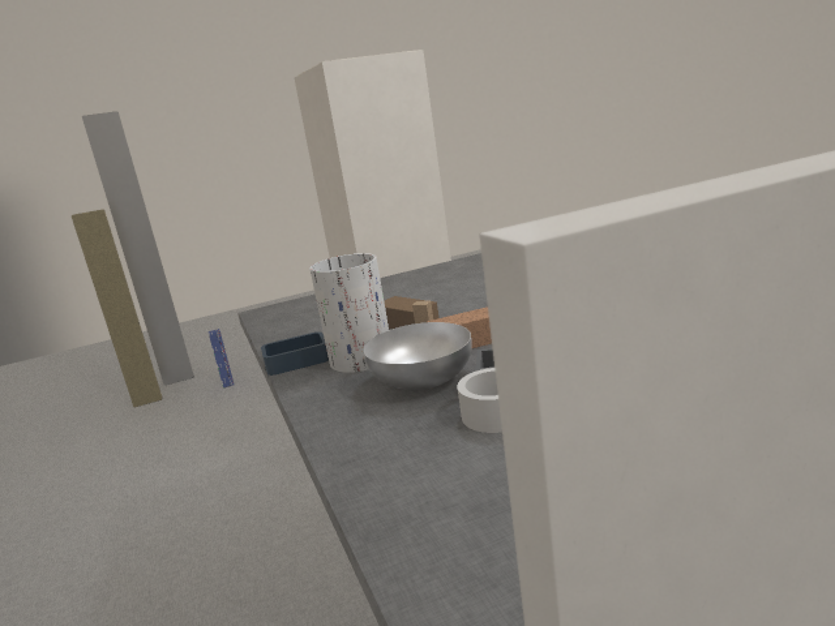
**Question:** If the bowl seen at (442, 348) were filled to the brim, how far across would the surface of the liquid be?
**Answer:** around 16.8 cm

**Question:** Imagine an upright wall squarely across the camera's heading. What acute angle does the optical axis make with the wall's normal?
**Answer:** around 18°

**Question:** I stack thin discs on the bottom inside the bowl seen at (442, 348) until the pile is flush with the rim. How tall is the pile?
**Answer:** around 6.6 cm

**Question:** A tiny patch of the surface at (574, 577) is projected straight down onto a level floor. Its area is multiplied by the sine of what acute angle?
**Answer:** around 0°

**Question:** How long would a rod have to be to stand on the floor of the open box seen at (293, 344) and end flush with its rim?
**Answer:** around 2.8 cm

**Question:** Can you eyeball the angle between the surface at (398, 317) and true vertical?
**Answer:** around 1°

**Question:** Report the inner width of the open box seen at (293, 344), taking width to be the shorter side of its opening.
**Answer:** around 6.7 cm

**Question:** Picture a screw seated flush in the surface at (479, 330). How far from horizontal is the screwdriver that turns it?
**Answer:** around 0°

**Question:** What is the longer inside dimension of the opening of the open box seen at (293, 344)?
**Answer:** around 10.3 cm

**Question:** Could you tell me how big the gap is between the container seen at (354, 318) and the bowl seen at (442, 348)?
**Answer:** around 3.0 cm

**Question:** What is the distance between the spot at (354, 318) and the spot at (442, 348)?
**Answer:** around 15.7 cm

